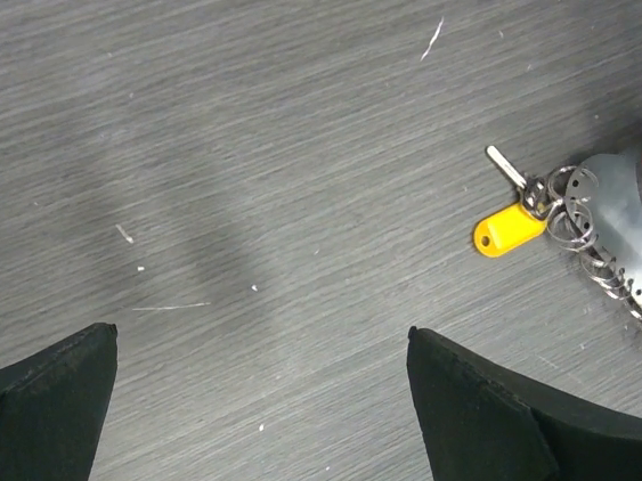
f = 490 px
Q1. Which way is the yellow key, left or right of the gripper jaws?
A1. I'm going with right.

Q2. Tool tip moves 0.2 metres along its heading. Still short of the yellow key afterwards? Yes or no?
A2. No.

